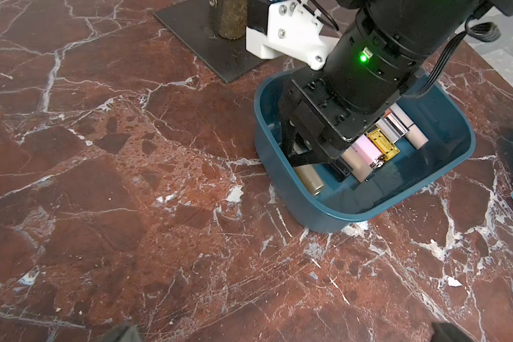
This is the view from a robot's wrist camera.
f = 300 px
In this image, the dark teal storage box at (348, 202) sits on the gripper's right.
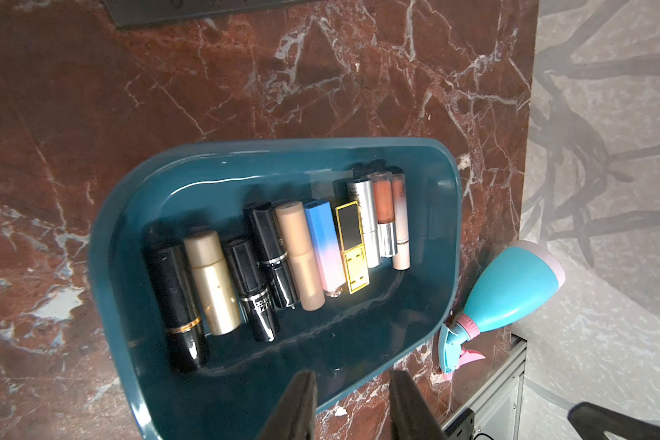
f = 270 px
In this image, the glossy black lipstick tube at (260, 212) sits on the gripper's left.
